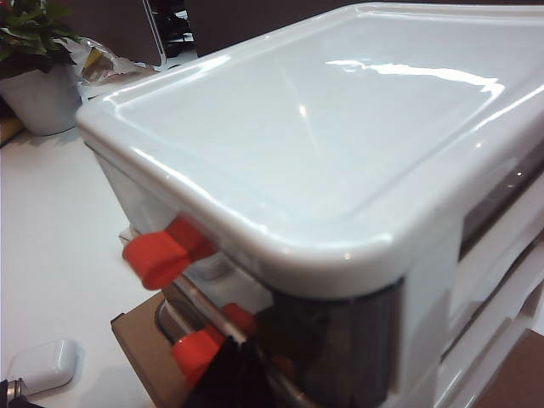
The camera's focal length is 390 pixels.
> is the spot at (82, 251) behind the drawer at pixel (323, 162) depth-wise
yes
> the depth at the spot at (91, 134) in inches? No need to be exact.
5 inches
> Report the depth value at the spot at (306, 353). Give it in inches. No need to be exact.
3 inches
